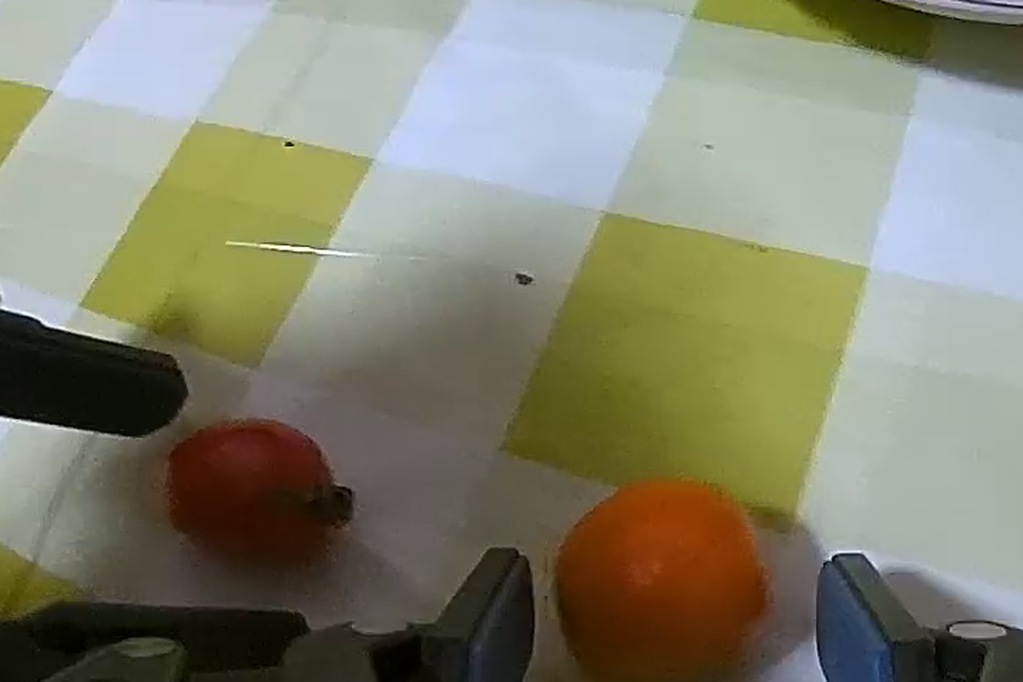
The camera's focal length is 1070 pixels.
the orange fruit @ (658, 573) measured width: 28 mm.
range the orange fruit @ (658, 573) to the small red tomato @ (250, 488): 80 mm.
